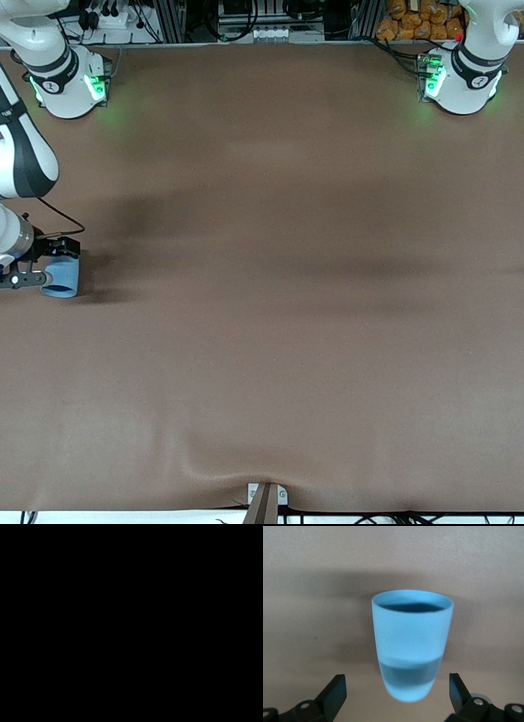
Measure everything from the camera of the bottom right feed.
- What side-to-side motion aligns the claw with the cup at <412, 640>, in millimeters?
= 14 right
